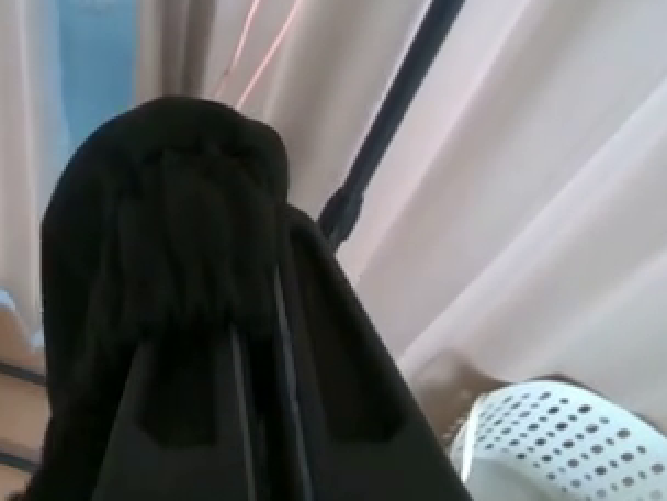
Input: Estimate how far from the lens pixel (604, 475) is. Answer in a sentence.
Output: That's 134.2cm.
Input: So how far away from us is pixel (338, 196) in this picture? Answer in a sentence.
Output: Its depth is about 63.2cm.
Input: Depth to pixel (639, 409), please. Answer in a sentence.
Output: It's roughly 125.2cm from the lens.
